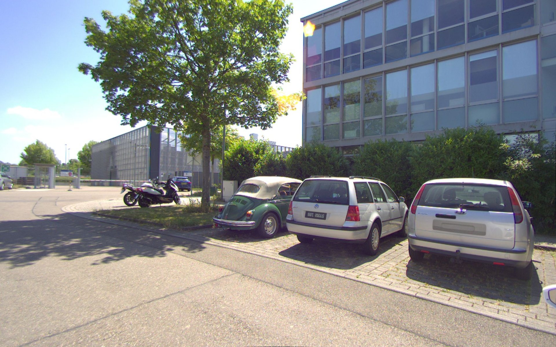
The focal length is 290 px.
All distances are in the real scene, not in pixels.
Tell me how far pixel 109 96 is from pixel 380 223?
970cm

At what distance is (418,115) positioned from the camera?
13.9m

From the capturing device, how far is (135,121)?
464 inches

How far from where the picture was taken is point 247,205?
6.82 meters

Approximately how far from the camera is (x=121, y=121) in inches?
430

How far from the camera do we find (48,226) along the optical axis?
293 inches

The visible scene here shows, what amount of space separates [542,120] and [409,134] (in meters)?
4.81

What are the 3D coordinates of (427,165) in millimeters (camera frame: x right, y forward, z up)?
(5089, 9835, 336)

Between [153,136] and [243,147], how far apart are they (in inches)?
1304

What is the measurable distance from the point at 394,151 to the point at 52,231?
11.0 m

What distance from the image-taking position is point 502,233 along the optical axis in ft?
12.9

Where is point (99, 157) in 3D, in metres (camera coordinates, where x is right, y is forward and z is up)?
(-38.25, 60.48, 3.78)

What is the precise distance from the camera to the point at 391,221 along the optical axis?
665 cm

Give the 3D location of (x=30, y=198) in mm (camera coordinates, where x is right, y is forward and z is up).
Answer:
(-13420, 15343, -1170)

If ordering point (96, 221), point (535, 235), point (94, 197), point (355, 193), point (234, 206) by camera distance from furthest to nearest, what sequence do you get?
1. point (94, 197)
2. point (96, 221)
3. point (535, 235)
4. point (234, 206)
5. point (355, 193)

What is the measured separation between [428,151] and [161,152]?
4164 centimetres

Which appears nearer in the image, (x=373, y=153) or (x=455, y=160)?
(x=455, y=160)

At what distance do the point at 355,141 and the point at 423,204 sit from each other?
11.3 meters

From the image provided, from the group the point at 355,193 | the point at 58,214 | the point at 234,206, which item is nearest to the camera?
the point at 355,193

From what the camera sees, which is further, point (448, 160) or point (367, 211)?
point (448, 160)

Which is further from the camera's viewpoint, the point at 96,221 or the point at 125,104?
the point at 125,104

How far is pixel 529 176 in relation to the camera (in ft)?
26.4

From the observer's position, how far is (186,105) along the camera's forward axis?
930cm
